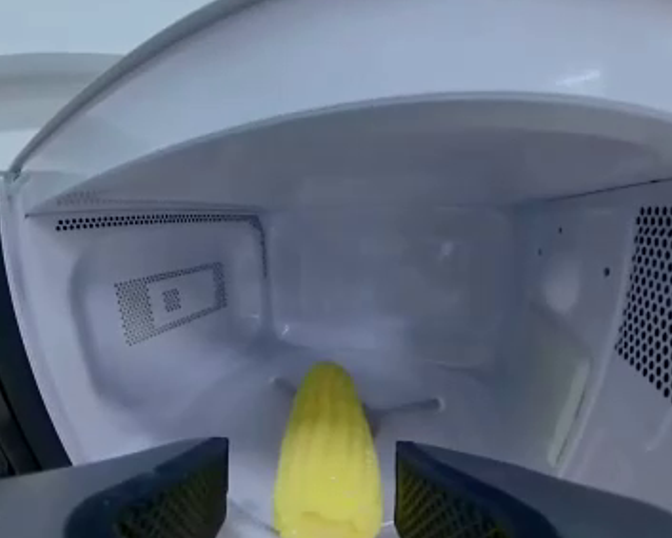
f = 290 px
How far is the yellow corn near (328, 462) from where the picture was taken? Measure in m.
0.107 m or so.

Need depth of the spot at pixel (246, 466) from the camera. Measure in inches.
The camera is 6.1 in from the spot at pixel (246, 466).

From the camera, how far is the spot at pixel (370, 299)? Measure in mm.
341 mm.

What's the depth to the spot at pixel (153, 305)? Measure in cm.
The spot at pixel (153, 305) sits about 23.3 cm away.

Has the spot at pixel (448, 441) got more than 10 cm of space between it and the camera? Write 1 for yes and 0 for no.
1

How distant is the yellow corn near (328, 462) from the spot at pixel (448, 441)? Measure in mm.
Approximately 121 mm.

